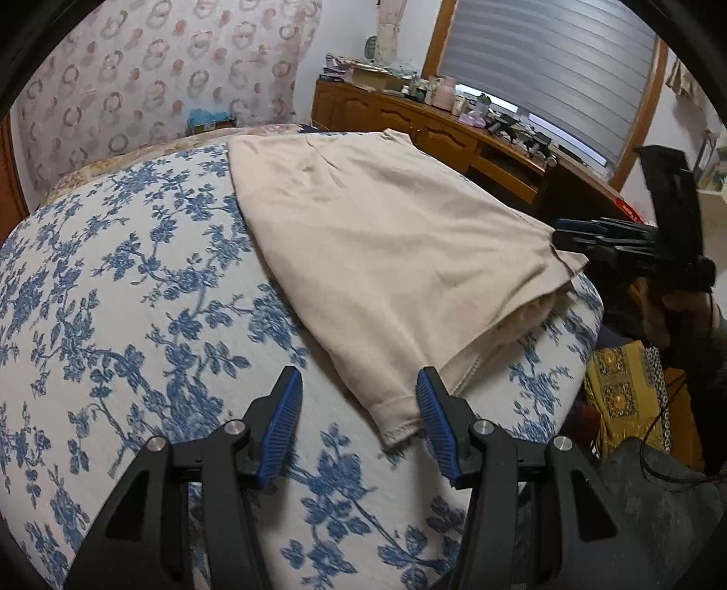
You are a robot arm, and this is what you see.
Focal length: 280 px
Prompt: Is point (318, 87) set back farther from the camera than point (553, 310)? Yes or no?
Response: yes

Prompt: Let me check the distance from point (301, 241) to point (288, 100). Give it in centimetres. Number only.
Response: 222.3

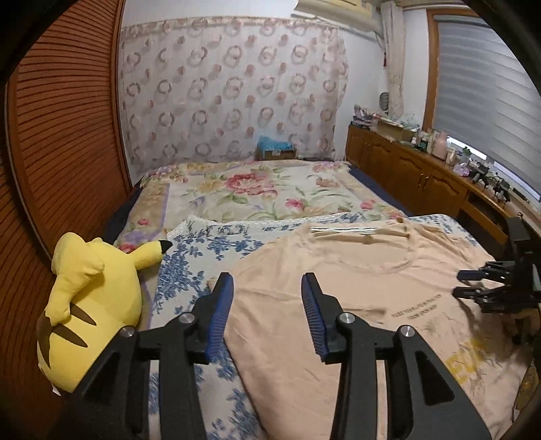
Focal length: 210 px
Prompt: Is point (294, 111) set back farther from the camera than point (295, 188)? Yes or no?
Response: yes

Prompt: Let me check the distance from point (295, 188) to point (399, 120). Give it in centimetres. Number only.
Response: 154.0

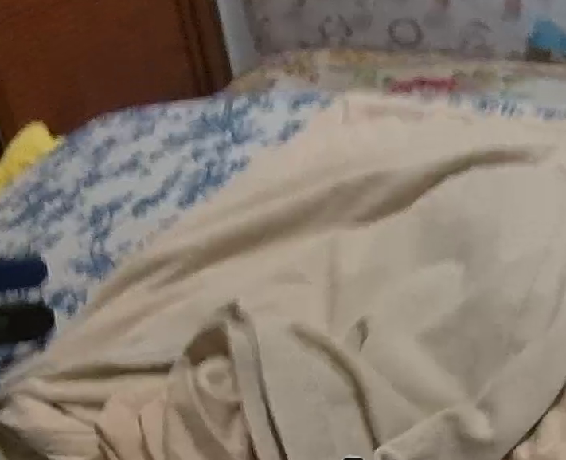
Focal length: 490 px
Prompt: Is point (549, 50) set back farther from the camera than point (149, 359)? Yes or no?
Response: yes

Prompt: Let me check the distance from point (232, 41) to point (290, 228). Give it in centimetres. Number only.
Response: 240.3

